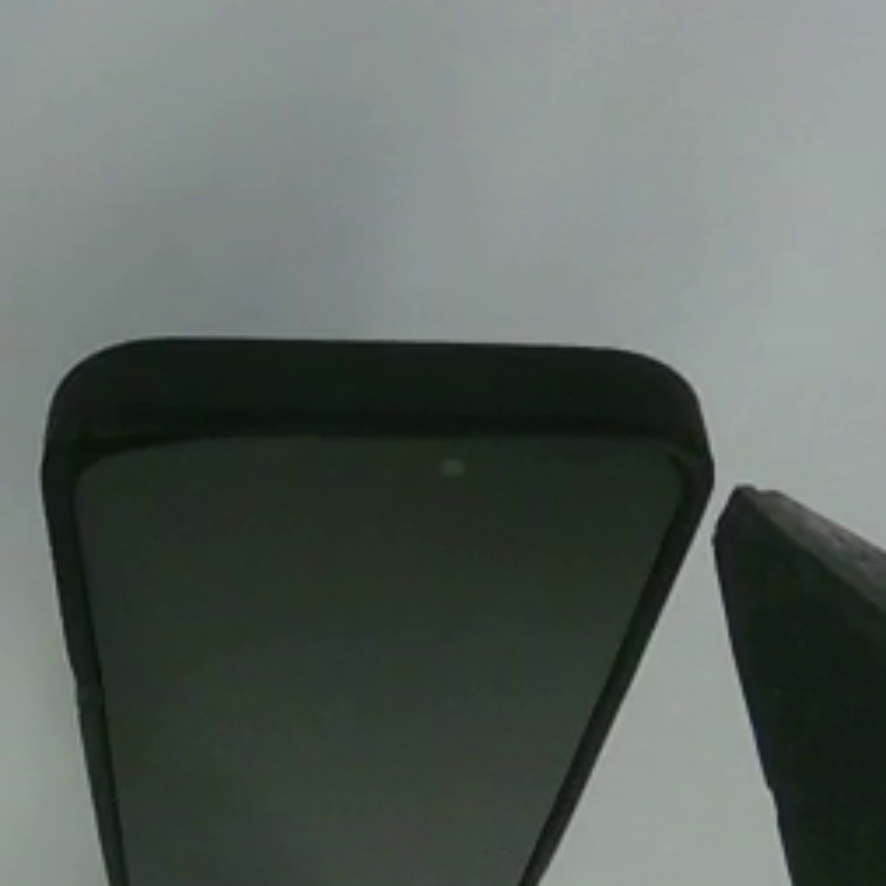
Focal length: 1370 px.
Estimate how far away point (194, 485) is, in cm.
14.8
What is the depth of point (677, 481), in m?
0.150
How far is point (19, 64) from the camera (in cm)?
34.5
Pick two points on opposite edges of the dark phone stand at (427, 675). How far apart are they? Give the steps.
True size: about 7.4 cm
Edges: (75, 675), (632, 675)
Apparent size = 632 - 75 = 557 px
